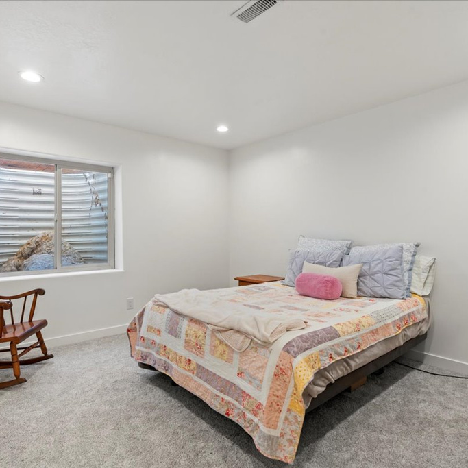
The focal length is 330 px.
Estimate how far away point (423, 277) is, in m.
2.896
